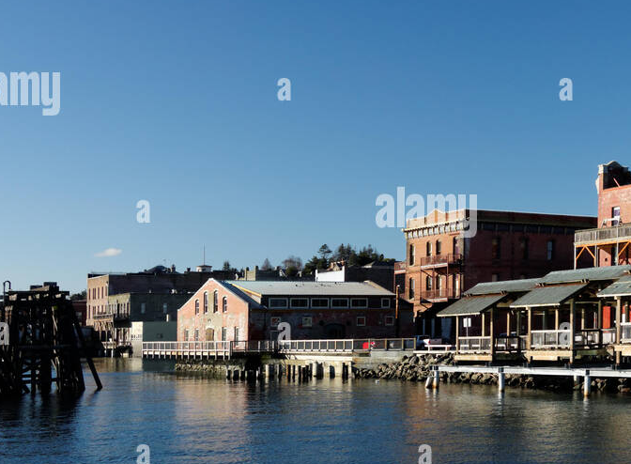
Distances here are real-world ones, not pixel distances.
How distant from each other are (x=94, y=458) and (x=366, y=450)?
943 centimetres

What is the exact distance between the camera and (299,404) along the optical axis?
57296 millimetres

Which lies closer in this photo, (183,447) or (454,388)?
(183,447)

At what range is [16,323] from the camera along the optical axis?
68898mm

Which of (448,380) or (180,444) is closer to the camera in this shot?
(180,444)

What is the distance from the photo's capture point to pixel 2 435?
43287 millimetres

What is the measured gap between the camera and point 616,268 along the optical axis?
2354 inches

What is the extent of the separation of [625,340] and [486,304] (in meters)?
13.5

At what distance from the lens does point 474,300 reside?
6970 cm

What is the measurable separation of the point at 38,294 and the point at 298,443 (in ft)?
123

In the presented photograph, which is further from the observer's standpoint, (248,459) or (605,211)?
(605,211)

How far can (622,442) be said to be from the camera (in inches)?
1319

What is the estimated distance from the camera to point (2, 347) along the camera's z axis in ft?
222

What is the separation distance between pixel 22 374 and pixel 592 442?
47509mm

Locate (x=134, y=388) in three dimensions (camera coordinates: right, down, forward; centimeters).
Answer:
(-1398, 1223, 7909)

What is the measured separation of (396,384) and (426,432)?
30.8 meters

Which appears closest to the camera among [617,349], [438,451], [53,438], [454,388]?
[438,451]

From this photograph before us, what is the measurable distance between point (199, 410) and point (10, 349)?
18.9m

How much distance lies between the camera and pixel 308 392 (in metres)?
68.0

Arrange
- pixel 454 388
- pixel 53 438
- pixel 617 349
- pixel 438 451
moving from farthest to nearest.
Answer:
pixel 454 388, pixel 617 349, pixel 53 438, pixel 438 451

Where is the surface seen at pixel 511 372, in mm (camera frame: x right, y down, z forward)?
(11887, 8548, 59224)

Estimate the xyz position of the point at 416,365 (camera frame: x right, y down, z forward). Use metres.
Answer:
(7.44, 9.87, 72.46)

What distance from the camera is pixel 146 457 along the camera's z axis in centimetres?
3513
